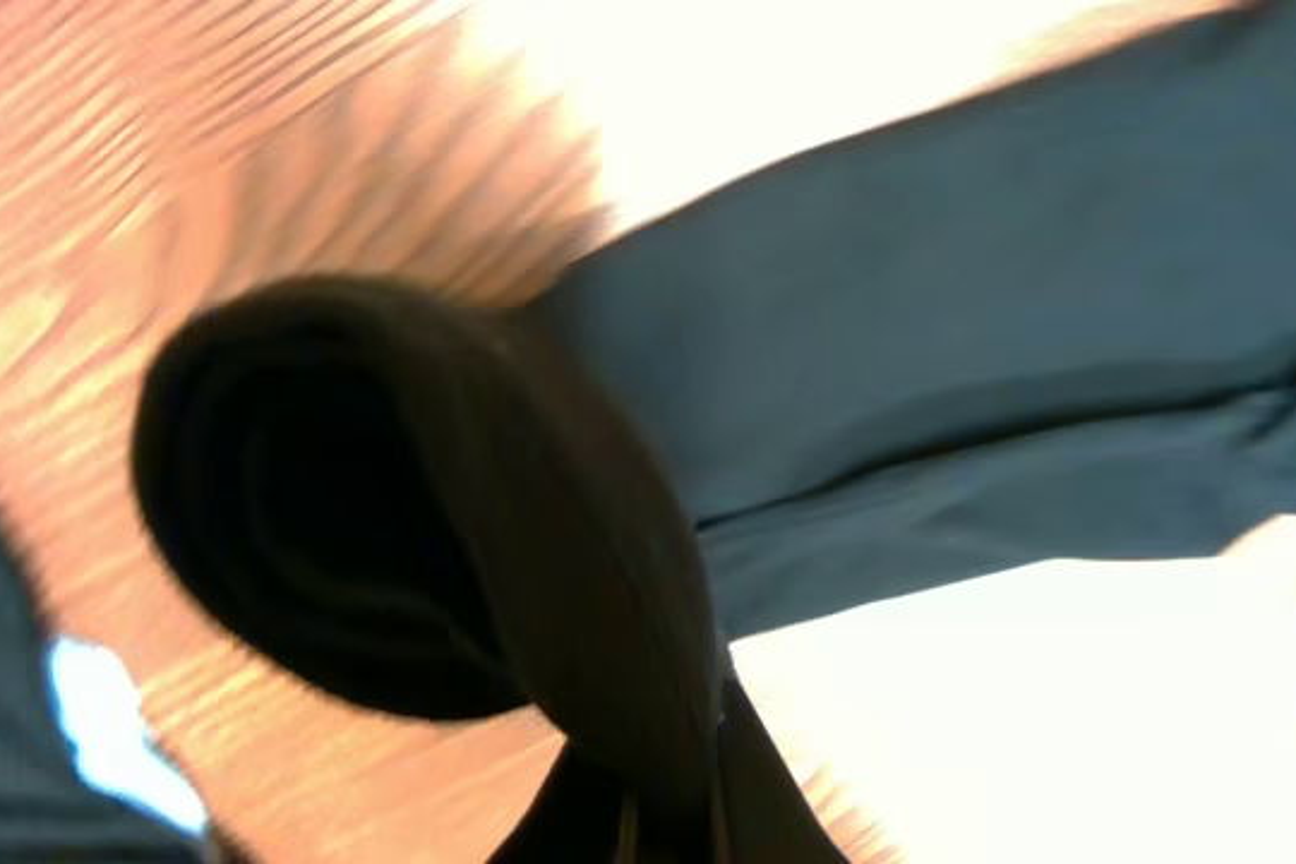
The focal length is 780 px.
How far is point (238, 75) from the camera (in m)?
0.210
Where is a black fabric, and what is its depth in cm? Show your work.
Pixel: (1040, 332)
Edges: (978, 99), (1053, 556)
Size in the image = sqrt((1053 - 978)^2 + (556 - 99)^2) = 463 px
Actual size ≈ 15.5 cm
Distance = focal length * actual size / size in the image = 780 * 15.5 / 463 = 26.1 cm
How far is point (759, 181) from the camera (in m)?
0.232
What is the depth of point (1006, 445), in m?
0.261
